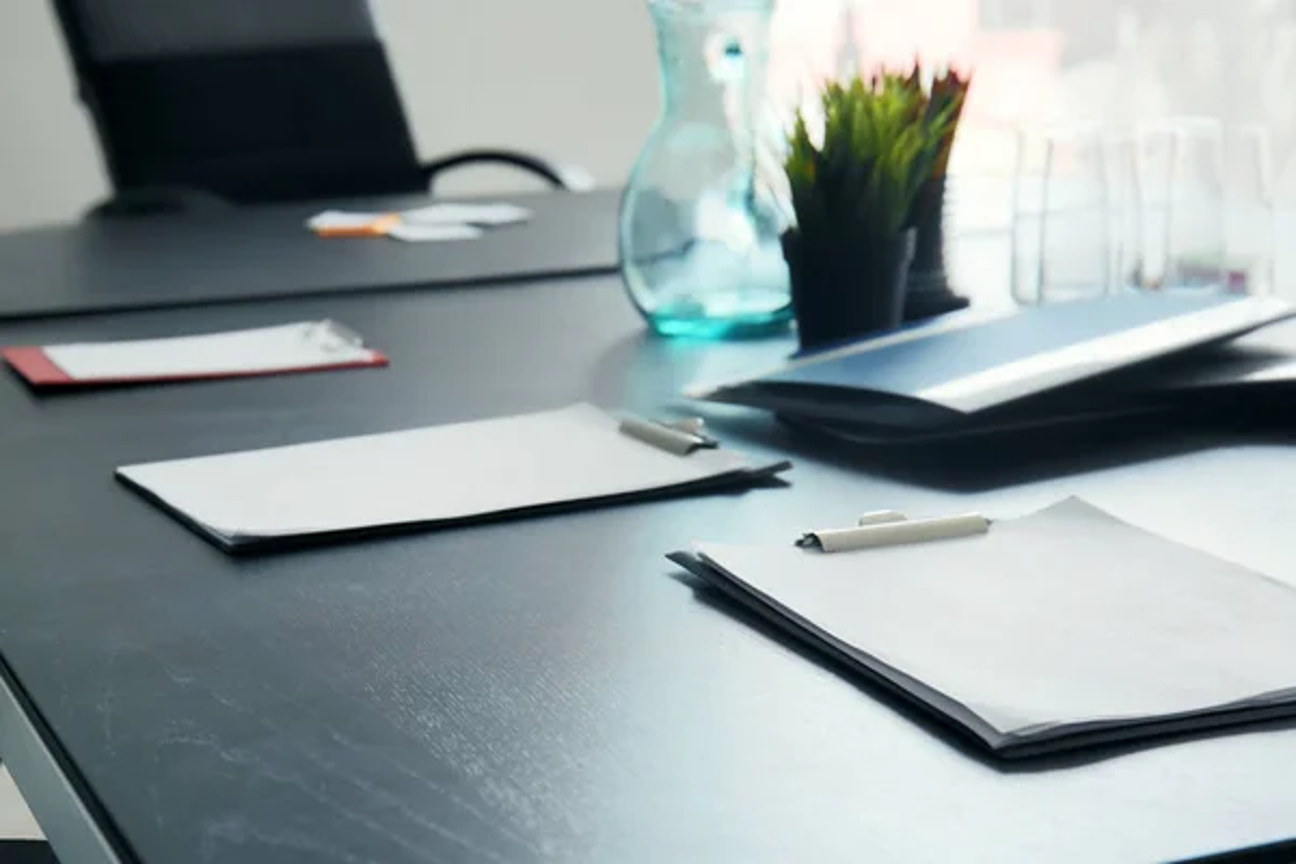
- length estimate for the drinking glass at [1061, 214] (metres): 0.1
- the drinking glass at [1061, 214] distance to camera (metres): 1.9
